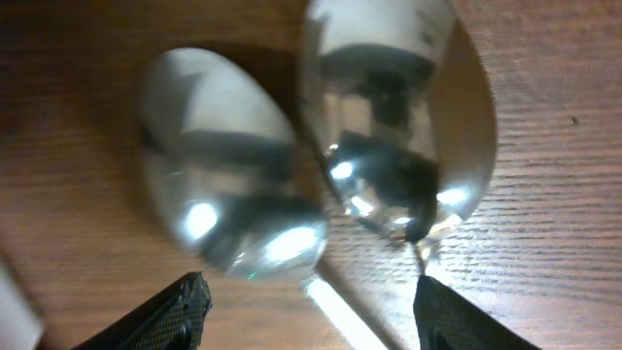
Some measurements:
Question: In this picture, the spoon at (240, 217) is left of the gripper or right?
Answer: left

